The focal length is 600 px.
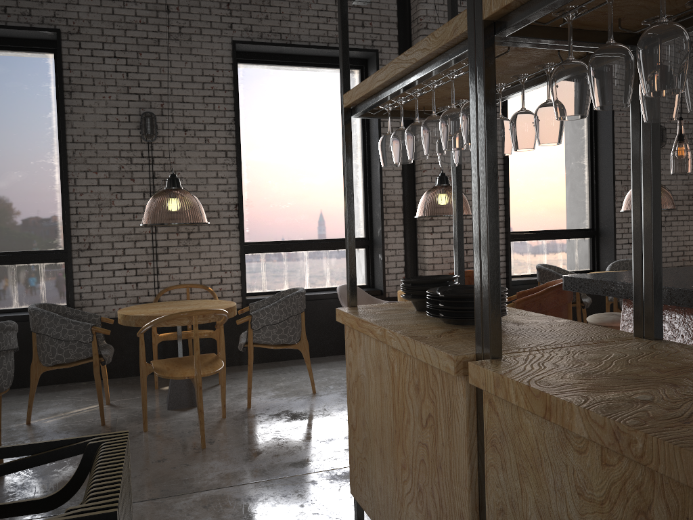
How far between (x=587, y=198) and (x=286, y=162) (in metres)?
4.09

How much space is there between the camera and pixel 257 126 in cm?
658

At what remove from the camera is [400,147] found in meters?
2.48

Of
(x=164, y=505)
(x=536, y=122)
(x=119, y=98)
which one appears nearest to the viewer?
(x=536, y=122)

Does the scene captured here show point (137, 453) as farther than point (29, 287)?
No

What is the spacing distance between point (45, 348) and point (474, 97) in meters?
3.92

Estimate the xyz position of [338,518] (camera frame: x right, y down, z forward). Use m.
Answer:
(-0.04, 1.32, 2.92)

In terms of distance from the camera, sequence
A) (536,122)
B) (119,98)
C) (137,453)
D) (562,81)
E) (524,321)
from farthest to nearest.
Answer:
1. (119,98)
2. (137,453)
3. (524,321)
4. (536,122)
5. (562,81)

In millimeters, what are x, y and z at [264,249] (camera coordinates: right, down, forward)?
(-892, 19, 6561)

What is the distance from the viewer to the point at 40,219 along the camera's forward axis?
5.93 m

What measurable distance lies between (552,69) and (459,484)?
4.54ft

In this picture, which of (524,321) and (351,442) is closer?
(524,321)

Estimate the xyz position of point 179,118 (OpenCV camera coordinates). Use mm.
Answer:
(-1678, -1303, 6035)

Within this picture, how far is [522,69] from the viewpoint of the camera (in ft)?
7.19

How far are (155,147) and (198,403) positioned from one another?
3.01 meters

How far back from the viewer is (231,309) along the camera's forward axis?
4.81 m

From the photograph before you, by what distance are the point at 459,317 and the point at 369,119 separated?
501cm

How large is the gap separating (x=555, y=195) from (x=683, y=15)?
21.1 ft

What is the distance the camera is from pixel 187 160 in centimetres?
607

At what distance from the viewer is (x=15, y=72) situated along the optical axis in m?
5.83

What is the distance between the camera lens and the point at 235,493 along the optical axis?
3.24 metres

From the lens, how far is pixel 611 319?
372cm

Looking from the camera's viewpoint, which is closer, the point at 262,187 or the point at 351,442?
the point at 351,442
